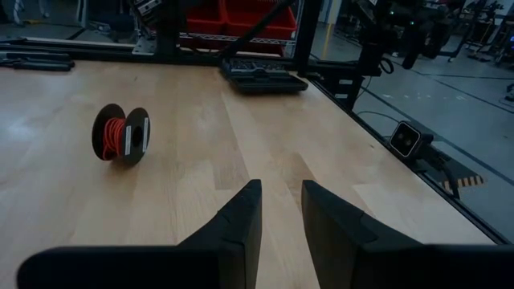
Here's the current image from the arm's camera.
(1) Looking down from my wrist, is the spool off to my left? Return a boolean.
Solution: True
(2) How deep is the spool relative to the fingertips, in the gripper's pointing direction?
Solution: 18.7 cm.
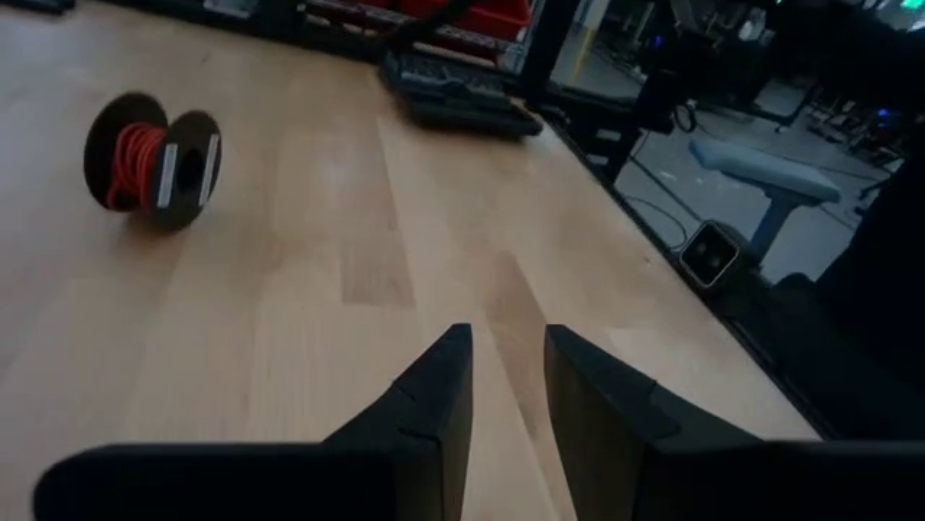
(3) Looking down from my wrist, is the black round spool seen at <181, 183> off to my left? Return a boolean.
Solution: True
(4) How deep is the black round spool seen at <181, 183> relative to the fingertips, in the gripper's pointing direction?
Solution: 15.4 cm.
